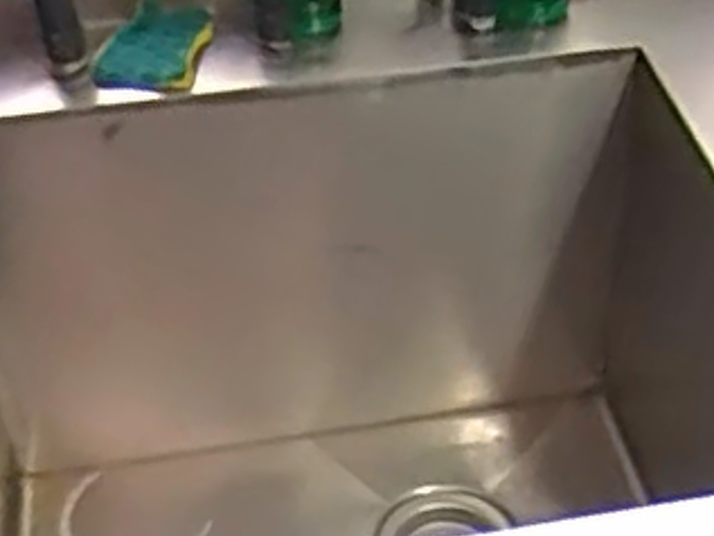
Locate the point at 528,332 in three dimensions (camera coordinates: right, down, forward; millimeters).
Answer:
(142, 53, 1067)

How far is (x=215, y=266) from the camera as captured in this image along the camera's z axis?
3.333ft

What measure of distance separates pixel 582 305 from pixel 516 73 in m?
0.234

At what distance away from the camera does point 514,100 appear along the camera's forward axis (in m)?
0.921

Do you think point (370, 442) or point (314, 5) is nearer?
point (314, 5)

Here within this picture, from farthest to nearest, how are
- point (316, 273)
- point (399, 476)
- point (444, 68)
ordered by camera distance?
point (399, 476)
point (316, 273)
point (444, 68)

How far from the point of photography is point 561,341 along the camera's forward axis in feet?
3.526

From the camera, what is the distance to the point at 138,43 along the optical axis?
926 millimetres

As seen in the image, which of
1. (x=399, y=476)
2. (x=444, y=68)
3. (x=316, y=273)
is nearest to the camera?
(x=444, y=68)

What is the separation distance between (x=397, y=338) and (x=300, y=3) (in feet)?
0.928

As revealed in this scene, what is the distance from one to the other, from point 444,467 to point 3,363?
0.378 metres

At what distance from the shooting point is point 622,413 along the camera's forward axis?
1113mm

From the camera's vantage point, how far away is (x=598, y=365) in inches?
42.94

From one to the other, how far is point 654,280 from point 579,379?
0.117m

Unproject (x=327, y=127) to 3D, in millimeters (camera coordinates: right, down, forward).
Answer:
(-20, -99, 922)

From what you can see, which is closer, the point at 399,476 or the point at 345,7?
the point at 345,7

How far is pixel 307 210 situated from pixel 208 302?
122mm

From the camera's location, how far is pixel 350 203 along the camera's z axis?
3.186 ft

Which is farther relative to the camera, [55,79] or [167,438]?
[167,438]

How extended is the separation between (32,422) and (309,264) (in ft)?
0.891

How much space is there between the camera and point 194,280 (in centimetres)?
102.1

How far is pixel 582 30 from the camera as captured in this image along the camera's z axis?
0.926 meters

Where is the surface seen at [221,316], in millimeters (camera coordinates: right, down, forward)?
(-107, 39, 1042)
